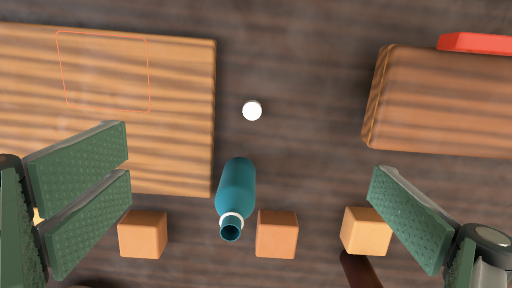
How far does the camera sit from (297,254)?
20.15 inches

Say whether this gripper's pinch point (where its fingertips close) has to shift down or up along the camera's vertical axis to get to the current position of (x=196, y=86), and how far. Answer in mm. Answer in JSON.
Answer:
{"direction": "up", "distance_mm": 106}

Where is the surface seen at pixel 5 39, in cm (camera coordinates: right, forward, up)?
(-35.5, 36.3, 14.8)

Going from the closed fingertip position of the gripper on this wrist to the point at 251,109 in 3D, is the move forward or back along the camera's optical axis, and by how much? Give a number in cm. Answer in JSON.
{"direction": "forward", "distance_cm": 22.3}

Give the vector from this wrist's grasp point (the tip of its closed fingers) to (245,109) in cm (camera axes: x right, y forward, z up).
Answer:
(-1.3, 22.3, 7.4)

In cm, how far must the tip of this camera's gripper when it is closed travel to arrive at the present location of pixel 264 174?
28.2

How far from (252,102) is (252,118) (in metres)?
0.03

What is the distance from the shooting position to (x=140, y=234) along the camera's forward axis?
43.7 cm

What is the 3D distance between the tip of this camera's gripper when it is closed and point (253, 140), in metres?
0.26

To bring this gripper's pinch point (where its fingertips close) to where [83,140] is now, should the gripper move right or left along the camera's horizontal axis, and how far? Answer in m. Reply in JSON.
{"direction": "left", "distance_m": 0.082}

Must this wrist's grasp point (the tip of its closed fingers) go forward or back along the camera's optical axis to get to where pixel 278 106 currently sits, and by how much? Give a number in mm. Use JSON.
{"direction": "forward", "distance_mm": 240}

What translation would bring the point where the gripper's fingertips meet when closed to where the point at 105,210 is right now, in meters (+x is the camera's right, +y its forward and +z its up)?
(-0.084, -0.026, -0.019)

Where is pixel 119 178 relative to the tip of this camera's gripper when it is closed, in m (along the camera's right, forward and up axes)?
(-0.083, -0.012, -0.002)

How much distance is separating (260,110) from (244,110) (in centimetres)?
2.5

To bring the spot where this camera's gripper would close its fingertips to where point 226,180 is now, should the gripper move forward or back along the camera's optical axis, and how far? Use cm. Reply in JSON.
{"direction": "forward", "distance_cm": 18.7}

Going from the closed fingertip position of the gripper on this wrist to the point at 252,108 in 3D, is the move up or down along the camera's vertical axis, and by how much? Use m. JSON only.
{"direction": "up", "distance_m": 0.075}

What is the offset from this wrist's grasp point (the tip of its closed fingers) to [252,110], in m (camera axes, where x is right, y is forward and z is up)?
(-0.002, 0.224, 0.072)

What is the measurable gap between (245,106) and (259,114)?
0.99 inches

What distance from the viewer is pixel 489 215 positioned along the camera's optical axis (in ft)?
1.57

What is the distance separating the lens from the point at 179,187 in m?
0.44
